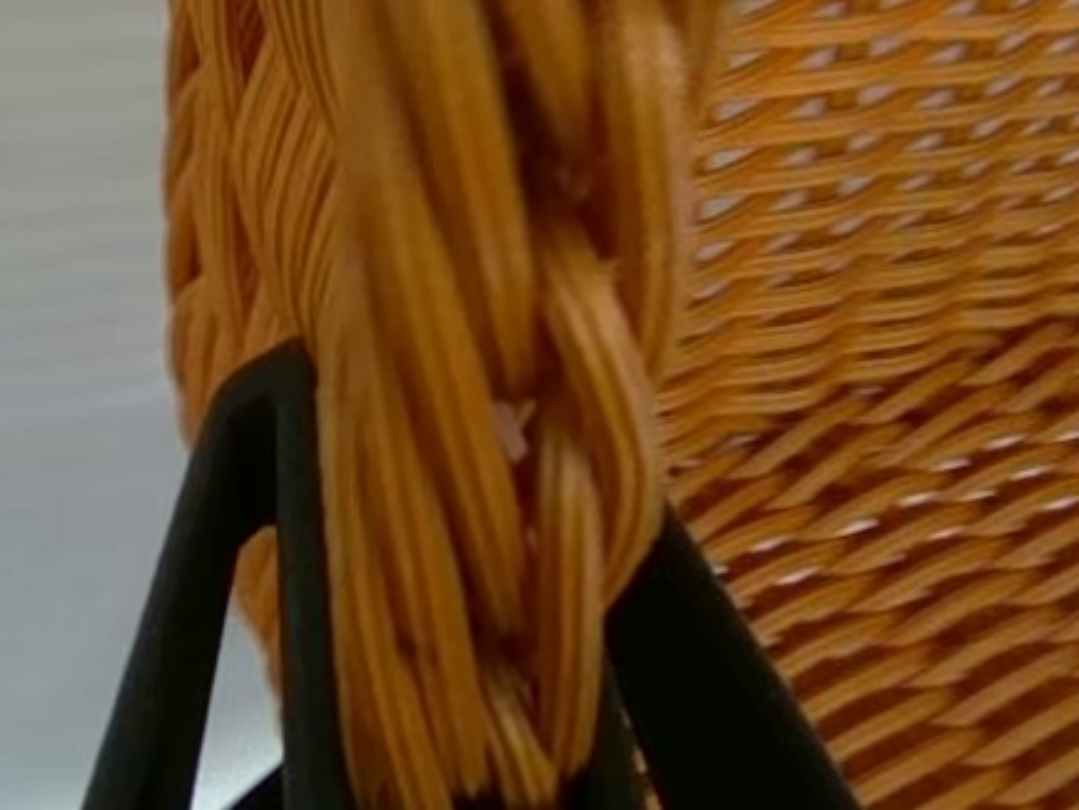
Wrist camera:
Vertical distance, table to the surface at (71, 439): 0.0 centimetres
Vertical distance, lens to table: 20.2 centimetres
